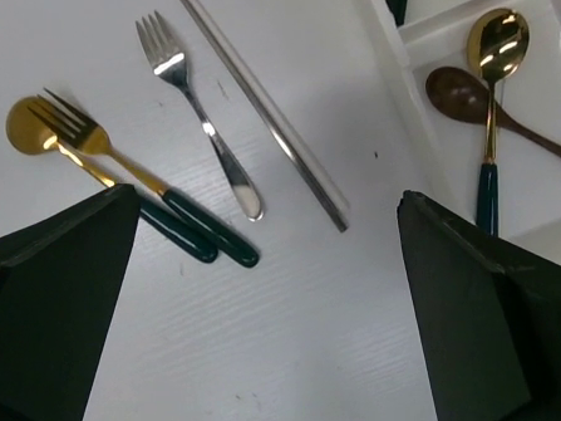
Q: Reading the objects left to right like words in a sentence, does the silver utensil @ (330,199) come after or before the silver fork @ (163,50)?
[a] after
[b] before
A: [a]
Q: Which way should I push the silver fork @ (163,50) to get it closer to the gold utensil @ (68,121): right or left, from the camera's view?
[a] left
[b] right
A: [a]
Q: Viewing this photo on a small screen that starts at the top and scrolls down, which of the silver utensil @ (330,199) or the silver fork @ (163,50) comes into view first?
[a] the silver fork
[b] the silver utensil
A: [a]
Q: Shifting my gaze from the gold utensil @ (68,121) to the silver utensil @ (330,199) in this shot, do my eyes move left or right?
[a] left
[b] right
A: [b]
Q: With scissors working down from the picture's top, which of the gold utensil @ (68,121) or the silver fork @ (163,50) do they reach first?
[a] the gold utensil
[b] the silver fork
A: [b]
